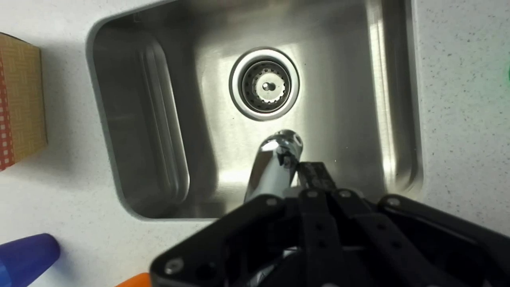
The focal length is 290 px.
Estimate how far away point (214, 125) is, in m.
0.517
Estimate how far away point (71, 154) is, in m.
0.425
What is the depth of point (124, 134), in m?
0.439
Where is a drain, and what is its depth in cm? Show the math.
Location: (264, 80)
Opposite edges: (264, 48), (264, 120)
Apparent size = 120 - 48 = 72 px
Actual size: about 11.5 cm
Depth = focal length * actual size / apparent size = 290 * 11.5 / 72 = 46.3 cm
